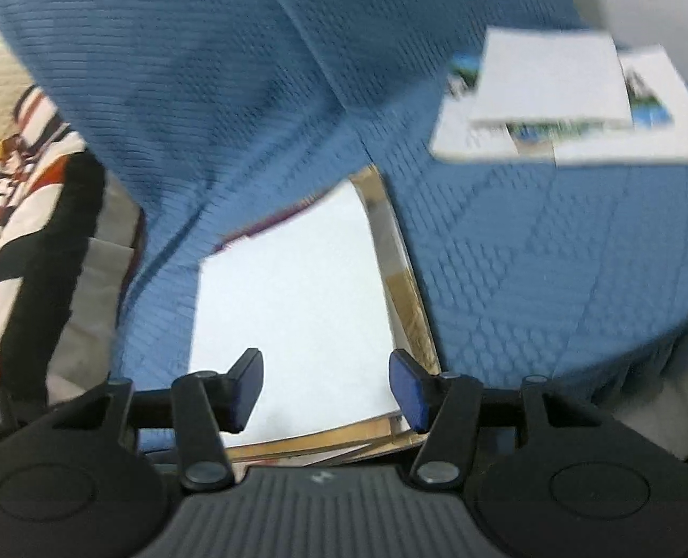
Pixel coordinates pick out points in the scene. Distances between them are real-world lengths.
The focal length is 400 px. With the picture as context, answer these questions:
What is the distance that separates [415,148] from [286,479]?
1.230 feet

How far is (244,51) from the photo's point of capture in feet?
1.31

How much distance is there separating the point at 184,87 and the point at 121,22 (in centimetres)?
12.5

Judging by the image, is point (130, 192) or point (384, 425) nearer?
point (384, 425)

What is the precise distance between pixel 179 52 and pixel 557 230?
0.44 m

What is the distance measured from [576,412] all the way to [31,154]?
4.541 ft

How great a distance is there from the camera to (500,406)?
0.264 feet

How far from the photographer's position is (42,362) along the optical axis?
1.058ft

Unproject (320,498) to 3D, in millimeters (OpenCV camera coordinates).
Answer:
(-3, 32, 51)

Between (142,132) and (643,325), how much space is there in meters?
0.57

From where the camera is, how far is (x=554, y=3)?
0.35 m

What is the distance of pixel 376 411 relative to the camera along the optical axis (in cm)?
21.2

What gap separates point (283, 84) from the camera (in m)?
0.44

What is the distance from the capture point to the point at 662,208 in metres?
0.22

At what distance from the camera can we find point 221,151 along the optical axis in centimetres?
49.6

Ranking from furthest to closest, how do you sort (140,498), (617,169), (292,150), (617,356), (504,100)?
(292,150)
(504,100)
(617,169)
(617,356)
(140,498)

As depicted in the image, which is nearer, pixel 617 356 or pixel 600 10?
pixel 617 356

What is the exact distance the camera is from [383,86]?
16.78 inches

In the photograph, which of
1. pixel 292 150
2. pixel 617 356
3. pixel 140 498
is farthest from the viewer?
pixel 292 150

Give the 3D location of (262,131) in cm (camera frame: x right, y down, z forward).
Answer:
(-10.5, -19.2, 48.2)

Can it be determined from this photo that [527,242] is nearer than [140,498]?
No

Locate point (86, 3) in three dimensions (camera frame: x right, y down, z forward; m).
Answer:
(-0.308, -0.333, 0.313)

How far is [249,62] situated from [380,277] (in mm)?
324
